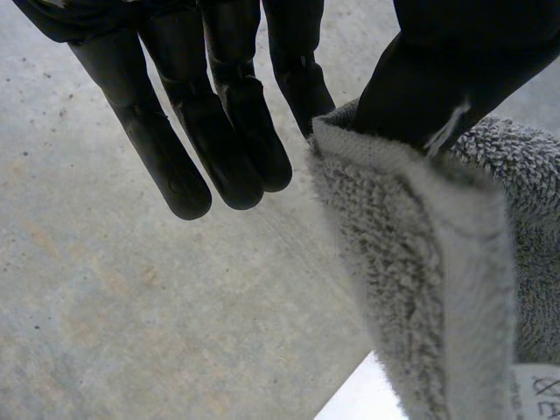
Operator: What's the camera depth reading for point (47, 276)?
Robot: 61.8 cm or so.
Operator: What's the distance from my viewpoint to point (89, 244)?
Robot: Roughly 64.2 cm.
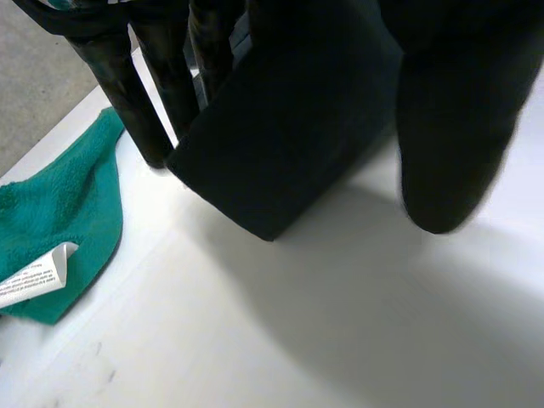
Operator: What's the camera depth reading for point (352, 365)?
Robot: 12.3 cm or so.
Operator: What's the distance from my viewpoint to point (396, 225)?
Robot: Roughly 14.5 cm.
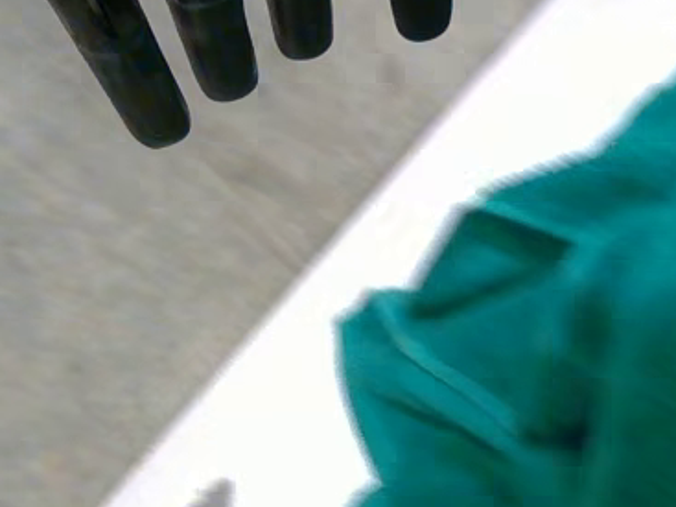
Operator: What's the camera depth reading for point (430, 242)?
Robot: 52.9 cm or so.
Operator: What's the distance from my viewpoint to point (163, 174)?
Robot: Roughly 70.0 cm.
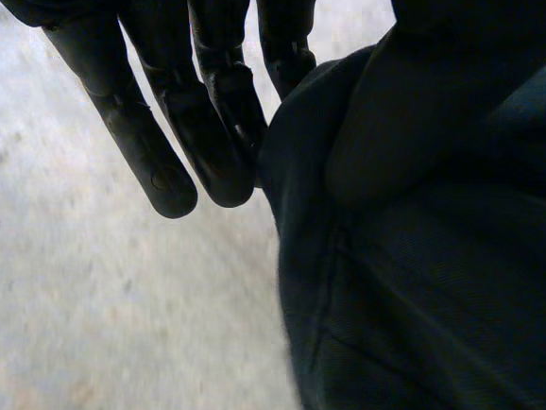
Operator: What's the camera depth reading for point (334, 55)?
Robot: 77.1 cm or so.
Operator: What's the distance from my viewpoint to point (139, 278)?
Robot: Roughly 52.1 cm.
